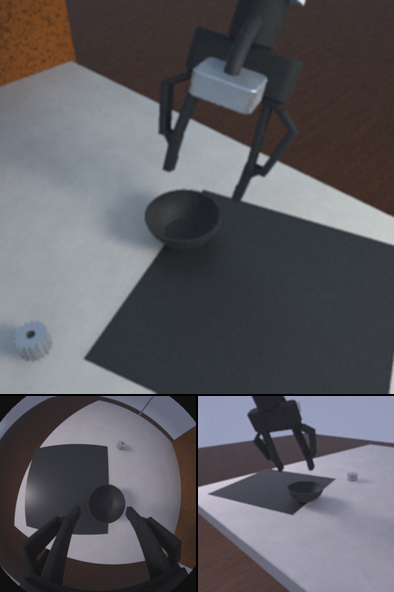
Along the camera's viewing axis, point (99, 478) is 203 millimeters out.
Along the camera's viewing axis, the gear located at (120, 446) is 206 millimeters out.
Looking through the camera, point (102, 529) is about 191 millimeters away.
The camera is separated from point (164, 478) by 258 millimeters.
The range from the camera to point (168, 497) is 254 millimeters.
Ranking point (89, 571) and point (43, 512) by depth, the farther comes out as point (89, 571).
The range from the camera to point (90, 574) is 700 millimeters.
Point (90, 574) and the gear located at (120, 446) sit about 1543 millimeters from each other.
